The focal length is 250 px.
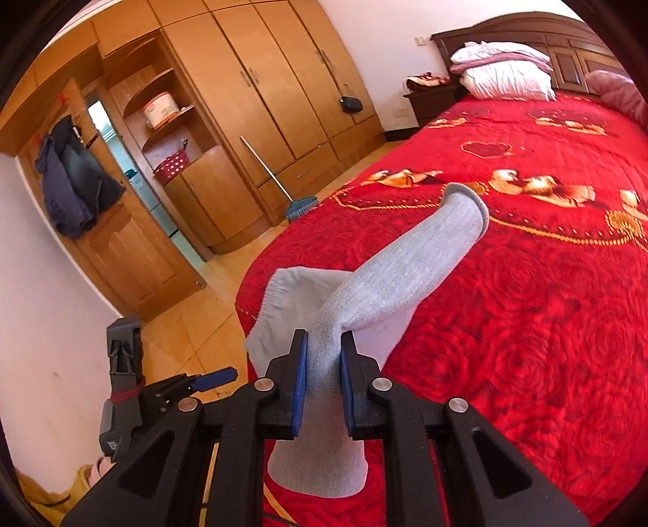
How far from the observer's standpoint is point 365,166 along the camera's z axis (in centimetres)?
202.8

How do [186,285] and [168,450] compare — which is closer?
[168,450]

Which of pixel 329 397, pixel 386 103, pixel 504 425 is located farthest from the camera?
pixel 386 103

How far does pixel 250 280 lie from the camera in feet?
1.361

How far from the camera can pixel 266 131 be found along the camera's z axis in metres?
1.552

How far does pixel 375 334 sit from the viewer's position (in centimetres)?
12.7

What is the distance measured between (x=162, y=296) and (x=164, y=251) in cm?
37.8

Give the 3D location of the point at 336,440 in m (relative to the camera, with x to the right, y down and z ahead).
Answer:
(0.005, 0.075, 0.094)

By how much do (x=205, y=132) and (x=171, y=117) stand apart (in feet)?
0.984

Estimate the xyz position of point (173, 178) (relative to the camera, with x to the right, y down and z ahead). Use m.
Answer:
(-1.076, -0.669, 1.450)

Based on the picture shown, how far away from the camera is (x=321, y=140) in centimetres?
184.3

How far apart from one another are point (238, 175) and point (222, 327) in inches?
40.71

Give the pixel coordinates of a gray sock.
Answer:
[389,268]

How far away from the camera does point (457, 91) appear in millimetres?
1182

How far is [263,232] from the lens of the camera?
185.2cm

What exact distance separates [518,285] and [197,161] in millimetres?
1803

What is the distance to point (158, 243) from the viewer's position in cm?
140.3

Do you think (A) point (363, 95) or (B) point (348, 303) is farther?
(A) point (363, 95)
